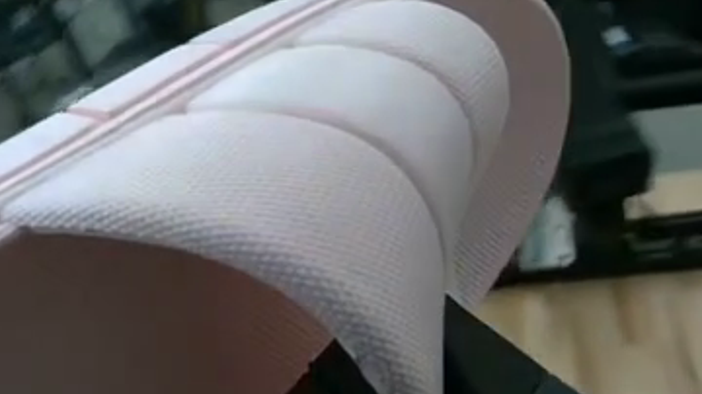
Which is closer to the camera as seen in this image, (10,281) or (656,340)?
(10,281)

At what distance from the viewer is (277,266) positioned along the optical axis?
2.79 inches

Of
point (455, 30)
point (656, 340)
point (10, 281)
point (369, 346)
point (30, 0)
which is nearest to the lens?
point (369, 346)

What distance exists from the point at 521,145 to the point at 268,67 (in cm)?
7.8

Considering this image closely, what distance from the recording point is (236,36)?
0.383ft

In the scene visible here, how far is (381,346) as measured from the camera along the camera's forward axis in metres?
0.071

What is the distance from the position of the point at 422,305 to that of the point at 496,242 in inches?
3.37

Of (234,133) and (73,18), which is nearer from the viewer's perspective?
(234,133)

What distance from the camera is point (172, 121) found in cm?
9.7

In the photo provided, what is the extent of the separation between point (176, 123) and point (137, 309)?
41mm

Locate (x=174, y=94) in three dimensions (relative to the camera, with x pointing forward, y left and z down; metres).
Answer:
(0.103, 0.029, -0.017)

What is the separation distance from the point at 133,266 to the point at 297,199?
4.9cm

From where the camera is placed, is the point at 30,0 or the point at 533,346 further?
the point at 30,0

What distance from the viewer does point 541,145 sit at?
164 mm

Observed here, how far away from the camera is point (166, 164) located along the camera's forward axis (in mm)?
82

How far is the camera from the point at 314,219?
0.078 metres

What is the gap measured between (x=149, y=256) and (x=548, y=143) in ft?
0.344

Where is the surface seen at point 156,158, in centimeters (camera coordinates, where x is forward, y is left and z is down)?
(8.4, 2.6, -0.5)

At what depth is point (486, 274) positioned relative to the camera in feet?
0.532

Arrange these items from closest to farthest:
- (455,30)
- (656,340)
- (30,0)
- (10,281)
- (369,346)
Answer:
1. (369,346)
2. (10,281)
3. (455,30)
4. (656,340)
5. (30,0)

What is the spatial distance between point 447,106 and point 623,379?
504 millimetres

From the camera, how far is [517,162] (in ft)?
0.533

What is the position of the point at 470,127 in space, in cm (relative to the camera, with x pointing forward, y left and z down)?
(12.5, -2.4, -1.4)
